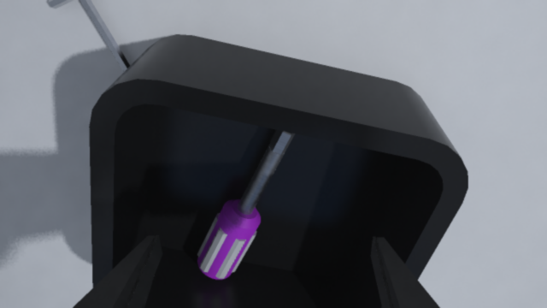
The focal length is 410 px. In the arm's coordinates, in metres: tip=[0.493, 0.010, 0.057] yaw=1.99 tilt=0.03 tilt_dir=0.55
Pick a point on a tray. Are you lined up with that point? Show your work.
Tray: pixel (303, 197)
Where the gripper would land: (271, 170)
Offset right in the image ≈ 0.014 m
Offset up in the image ≈ -0.024 m
Image right, in the arm's axes = (cos(yaw), sin(yaw)) = (cos(1.99), sin(1.99)) = (-0.407, 0.913)
Image up, in the arm's axes = (-sin(yaw), cos(yaw)) = (-0.913, -0.407)
Move = offset right × image right + offset up × image up = 0.014 × (-0.407, 0.913) + (-0.024) × (-0.913, -0.407) = (0.016, 0.023) m
Target = tip + move = (0.493, 0.010) + (0.016, 0.023) = (0.509, 0.033) m
Length of the move = √(0.016² + 0.023²) = 0.028 m
Lined up (within 0.02 m)? 0.028 ≥ 0.02, so no
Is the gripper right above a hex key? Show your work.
Hex key: pixel (100, 27)
Where the gripper would land: (271, 170)
Offset right in the image ≈ -0.062 m
Offset up in the image ≈ 0.056 m
Image right, in the arm's axes = (cos(yaw), sin(yaw)) = (cos(1.99), sin(1.99)) = (-0.407, 0.913)
Image up, in the arm's axes = (-sin(yaw), cos(yaw)) = (-0.913, -0.407)
Move = offset right × image right + offset up × image up = -0.062 × (-0.407, 0.913) + 0.056 × (-0.913, -0.407) = (-0.026, -0.079) m
Target = tip + move = (0.493, 0.010) + (-0.026, -0.079) = (0.467, -0.069) m
Length of the move = √((-0.026)² + (-0.079)²) = 0.083 m
Lined up (within 0.02 m)? 0.083 ≥ 0.02, so no
